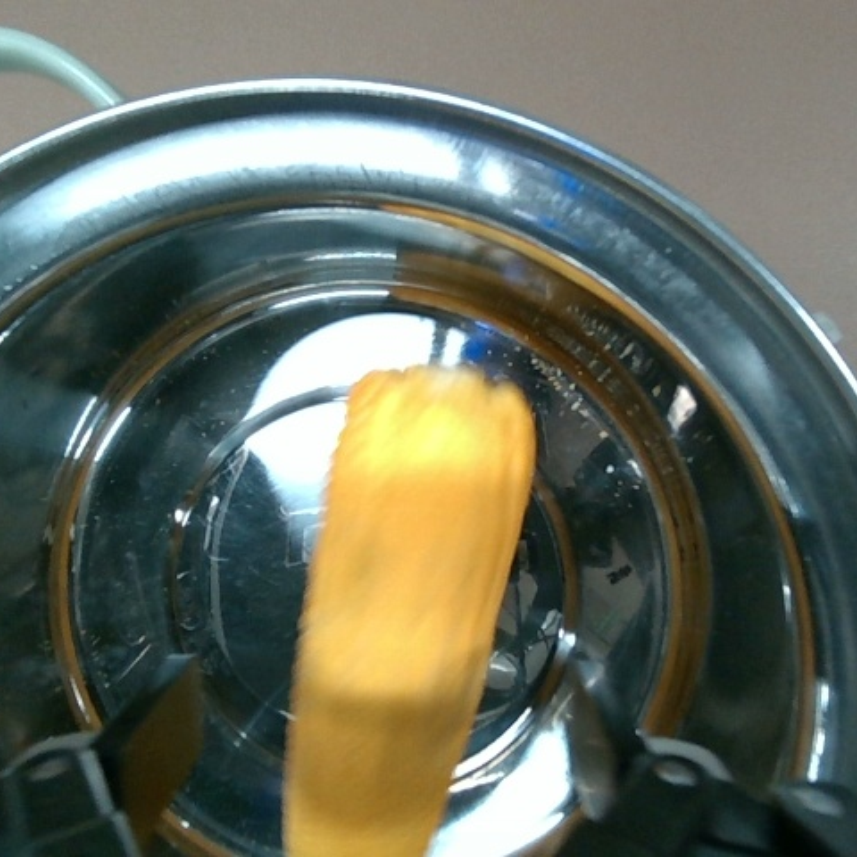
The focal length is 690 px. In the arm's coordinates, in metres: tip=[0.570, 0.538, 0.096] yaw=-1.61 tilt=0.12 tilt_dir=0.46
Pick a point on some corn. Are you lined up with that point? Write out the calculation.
Corn: at (406, 609)
Spot straight below the gripper: (391, 682)
Gap right in the picture ~ 0.004 m
Gap up in the picture ~ 0.018 m
Picture right, in the arm's axes = (cos(yaw), sin(yaw)) = (cos(-1.61), sin(-1.61)) = (-0.039, -0.999)
Picture up, in the arm's axes = (-sin(yaw), cos(yaw)) = (0.999, -0.039)
Move = gap right * picture right + gap up * picture up = 0.004 * (-0.039, -0.999) + 0.018 * (0.999, -0.039) = (0.018, -0.005) m
Target = tip + move = (0.570, 0.538) + (0.018, -0.005) = (0.588, 0.533) m
Distance to move = sqrt(0.018**2 + (-0.005)**2) = 0.019 m
Lined up (within 0.02 m)? 0.019 < 0.02, so yes
